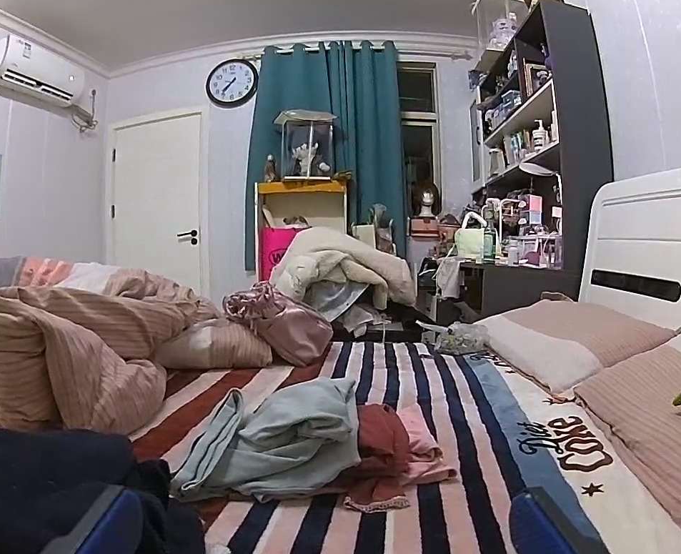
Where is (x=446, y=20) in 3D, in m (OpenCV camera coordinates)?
(0.783, -1.962, 2.813)

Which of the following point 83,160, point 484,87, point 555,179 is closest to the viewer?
point 555,179

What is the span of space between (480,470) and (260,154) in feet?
9.54

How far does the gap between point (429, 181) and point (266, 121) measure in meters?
1.28

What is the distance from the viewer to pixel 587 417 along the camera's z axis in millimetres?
758

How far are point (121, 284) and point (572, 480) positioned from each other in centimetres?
110.9

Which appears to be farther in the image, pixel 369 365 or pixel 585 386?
pixel 369 365

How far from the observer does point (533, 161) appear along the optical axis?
1.87 m

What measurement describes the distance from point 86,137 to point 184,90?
887 millimetres

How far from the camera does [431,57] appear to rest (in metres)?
3.13

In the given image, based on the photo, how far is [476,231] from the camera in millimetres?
2135

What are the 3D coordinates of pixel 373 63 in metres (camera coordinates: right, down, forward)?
(0.255, -1.643, 3.061)

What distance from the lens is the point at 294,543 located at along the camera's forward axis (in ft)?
1.34

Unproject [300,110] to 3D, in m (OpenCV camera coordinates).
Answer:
(-0.268, -1.186, 2.928)

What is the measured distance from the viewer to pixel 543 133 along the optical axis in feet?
5.76

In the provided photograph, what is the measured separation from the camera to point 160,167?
10.813 ft

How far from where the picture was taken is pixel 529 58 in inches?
74.90

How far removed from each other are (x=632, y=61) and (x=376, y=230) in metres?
2.04

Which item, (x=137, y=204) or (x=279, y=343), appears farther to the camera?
(x=137, y=204)

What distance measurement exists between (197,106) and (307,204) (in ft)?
4.23

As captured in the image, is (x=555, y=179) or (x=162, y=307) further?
(x=555, y=179)

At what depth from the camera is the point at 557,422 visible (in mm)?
751

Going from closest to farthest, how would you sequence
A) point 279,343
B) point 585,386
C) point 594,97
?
point 585,386 < point 279,343 < point 594,97
